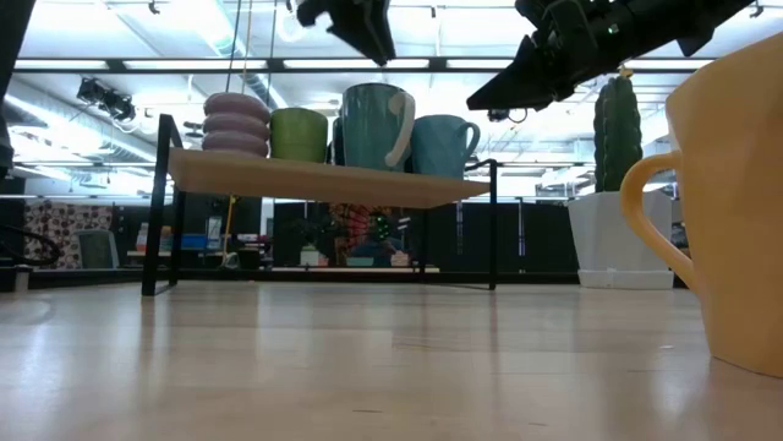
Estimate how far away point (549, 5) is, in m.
0.300
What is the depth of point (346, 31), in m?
0.476
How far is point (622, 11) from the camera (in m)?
0.351
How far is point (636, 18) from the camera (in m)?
0.348
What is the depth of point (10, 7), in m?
0.394
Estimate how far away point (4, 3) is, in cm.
38.7
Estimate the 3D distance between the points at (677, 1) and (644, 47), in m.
0.039
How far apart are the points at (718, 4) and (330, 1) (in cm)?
35.8
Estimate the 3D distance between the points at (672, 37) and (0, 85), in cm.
65.1
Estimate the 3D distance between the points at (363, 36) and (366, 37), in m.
0.003
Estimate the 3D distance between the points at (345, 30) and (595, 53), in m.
0.291
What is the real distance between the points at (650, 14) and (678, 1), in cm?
2.3
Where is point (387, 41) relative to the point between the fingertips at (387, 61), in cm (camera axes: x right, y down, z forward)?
0.0, -2.8, 0.2
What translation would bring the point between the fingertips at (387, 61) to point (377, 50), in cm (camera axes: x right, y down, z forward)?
-1.2, -0.3, -2.6
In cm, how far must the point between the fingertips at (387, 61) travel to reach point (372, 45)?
3.5
